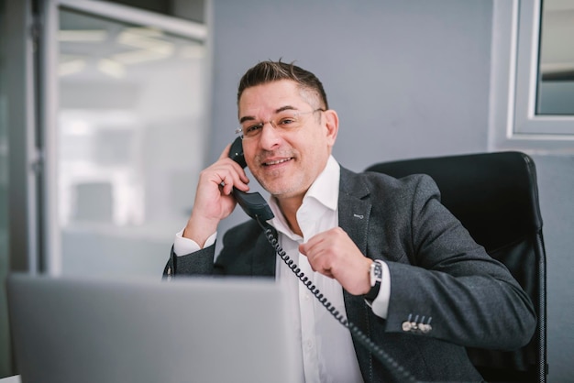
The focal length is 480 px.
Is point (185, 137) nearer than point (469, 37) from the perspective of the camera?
No

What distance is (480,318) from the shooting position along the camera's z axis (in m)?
0.94

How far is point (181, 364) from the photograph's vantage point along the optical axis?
0.57 metres

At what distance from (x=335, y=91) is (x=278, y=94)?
48cm

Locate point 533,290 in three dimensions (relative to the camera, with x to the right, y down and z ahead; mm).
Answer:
(576, 233, 1125)

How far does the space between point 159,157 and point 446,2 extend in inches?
93.8

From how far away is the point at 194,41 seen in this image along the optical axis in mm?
3318

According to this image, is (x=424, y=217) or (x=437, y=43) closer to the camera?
(x=424, y=217)

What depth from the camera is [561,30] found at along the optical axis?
145cm

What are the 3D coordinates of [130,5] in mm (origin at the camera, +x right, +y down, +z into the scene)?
(-1014, -1204, 3117)

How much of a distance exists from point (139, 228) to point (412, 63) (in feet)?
7.89

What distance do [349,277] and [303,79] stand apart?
68 centimetres

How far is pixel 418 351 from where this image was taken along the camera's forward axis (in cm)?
110

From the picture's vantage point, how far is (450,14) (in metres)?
1.64

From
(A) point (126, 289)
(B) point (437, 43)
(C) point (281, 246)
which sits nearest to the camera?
(A) point (126, 289)

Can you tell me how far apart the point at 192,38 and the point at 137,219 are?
1.33m

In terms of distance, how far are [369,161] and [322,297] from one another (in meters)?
0.85

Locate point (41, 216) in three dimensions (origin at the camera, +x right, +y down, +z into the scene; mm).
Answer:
(-1527, 157, 2994)

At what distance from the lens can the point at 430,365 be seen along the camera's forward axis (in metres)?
1.09

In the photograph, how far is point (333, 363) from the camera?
1.19 metres

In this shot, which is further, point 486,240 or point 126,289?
point 486,240

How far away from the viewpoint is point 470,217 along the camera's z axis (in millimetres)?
1218

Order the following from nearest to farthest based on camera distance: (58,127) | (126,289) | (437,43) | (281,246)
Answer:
1. (126,289)
2. (281,246)
3. (437,43)
4. (58,127)
